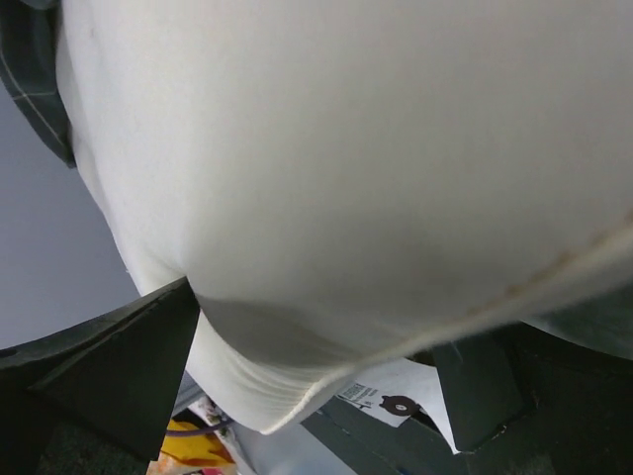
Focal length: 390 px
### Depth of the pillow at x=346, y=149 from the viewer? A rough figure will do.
9 centimetres

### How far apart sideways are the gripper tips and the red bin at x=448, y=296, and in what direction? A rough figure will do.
Red bin not visible

